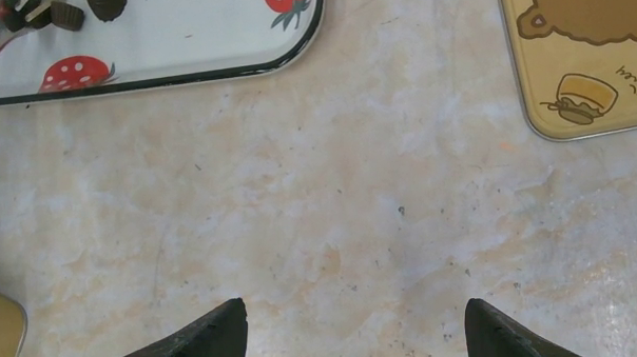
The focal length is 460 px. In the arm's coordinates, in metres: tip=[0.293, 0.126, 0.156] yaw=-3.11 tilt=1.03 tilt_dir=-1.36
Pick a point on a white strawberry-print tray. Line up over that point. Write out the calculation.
White strawberry-print tray: at (186, 37)
Where the gripper would land: (427, 309)
Gap right in the picture ≈ -0.177 m
Gap up in the picture ≈ 0.203 m
Picture right, in the arm's axes = (cos(yaw), sin(yaw)) = (cos(-3.11), sin(-3.11)) = (-1.000, -0.032)
Picture up, in the arm's axes = (-sin(yaw), cos(yaw)) = (0.032, -1.000)
Move = gap right × picture right + gap up × picture up = -0.177 × (-1.000, -0.032) + 0.203 × (0.032, -1.000) = (0.183, -0.197) m
Goal = tip + move = (0.293, 0.126) + (0.183, -0.197) = (0.476, -0.071) m
Length of the move = √(0.183² + (-0.197)²) = 0.269 m
Already lined up (within 0.02 m)? 0.269 ≥ 0.02, so no
